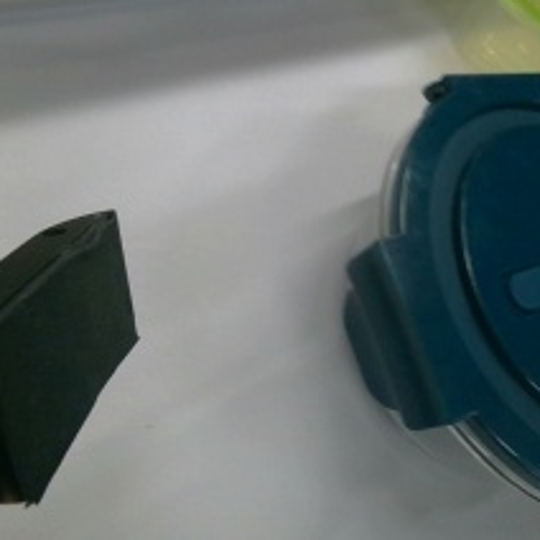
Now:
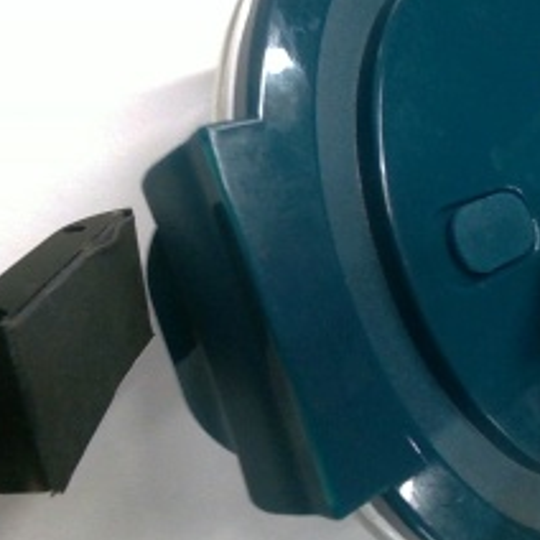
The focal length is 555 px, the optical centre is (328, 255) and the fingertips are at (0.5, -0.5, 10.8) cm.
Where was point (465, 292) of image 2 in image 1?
[519, 320]
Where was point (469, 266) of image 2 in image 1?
[521, 305]
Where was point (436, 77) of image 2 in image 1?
[498, 203]
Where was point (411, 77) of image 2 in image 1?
[483, 203]
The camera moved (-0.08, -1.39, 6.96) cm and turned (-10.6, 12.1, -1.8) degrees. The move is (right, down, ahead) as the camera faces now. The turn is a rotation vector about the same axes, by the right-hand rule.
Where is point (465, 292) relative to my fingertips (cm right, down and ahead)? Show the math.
In image 1: (519, 320)
Lens distortion: small
Corrected for the turn = (519, 320) rotated by (10.6, -12.1, 1.8) degrees = (394, 220)
Disparity in y = 220 - 292 = -72 px
Pixels from centre = 220 - 255 = -35 px
Depth = (focal length × move down - pixels from centre × move ahead) / disparity = (555 × (-1.39) - (-35) × 6.96) / (-72) = (-771.45 - (-243.6)) / (-72) = -527.85 / (-72) = 7.3 cm
Right of the camera = (x - centre x) × depth / focal length = (465 - 328) × 7.3 / 555 = 1.8 cm
Down from the camera = (y - centre y) × depth / focal length = (292 - 255) × 7.3 / 555 = 0.5 cm
From the fingertips = (right, down, depth) - fingertips = (1.8, 0.5, 7.3) - (0.5, -0.5, 10.8) = (1.3, 1.0, -3.5) cm
Between the fingers? maybe
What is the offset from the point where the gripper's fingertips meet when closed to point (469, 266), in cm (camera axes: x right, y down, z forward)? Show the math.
In image 1: (521, 305)
Lens distortion: small
Corrected for the turn = (521, 305) rotated by (10.6, -12.1, 1.8) degrees = (397, 206)
Disparity in x = 397 - 469 = -72 px
Pixels from centre = 397 - 328 = 69 px
Depth = (focal length × move right - pixels from centre × move ahead) / disparity = (555 × (-0.08) - 69 × 6.96) / (-72) = (-44.4 - 480.24) / (-72) = -524.64 / (-72) = 7.3 cm
Right of the camera = (x - centre x) × depth / focal length = (469 - 328) × 7.3 / 555 = 1.9 cm
Down from the camera = (y - centre y) × depth / focal length = (266 - 255) × 7.3 / 555 = 0.1 cm
From the fingertips = (right, down, depth) - fingertips = (1.9, 0.1, 7.3) - (0.5, -0.5, 10.8) = (1.4, 0.6, -3.5) cm
Between the fingers? maybe
